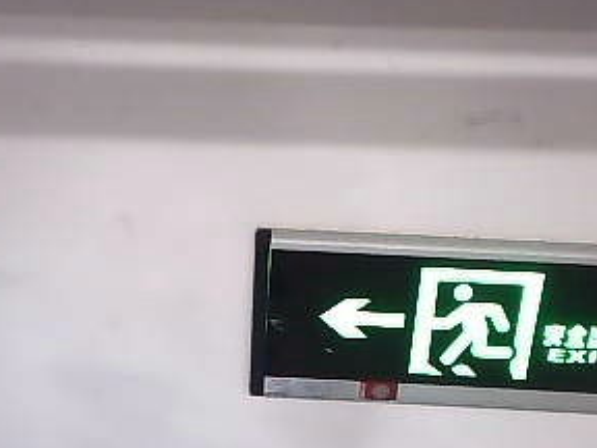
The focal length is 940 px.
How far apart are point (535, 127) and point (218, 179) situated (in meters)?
0.26

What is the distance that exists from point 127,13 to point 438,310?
14.18 inches

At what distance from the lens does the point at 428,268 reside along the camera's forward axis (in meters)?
0.81

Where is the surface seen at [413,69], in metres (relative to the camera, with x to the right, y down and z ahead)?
(0.090, -0.120, 0.750)

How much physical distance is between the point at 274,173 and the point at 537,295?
255mm

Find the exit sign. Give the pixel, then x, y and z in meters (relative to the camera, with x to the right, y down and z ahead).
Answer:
(479,322), at (0.161, 0.087, 0.834)

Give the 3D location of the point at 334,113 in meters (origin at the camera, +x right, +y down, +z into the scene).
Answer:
(0.029, -0.088, 0.762)

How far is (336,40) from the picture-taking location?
29.10 inches

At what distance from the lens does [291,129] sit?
2.516 feet

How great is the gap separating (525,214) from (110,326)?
37.5 centimetres

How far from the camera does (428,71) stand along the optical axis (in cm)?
75.1

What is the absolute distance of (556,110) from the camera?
766mm

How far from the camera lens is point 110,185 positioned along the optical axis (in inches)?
30.80

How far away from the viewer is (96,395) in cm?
86.8

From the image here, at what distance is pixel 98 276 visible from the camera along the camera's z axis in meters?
0.82
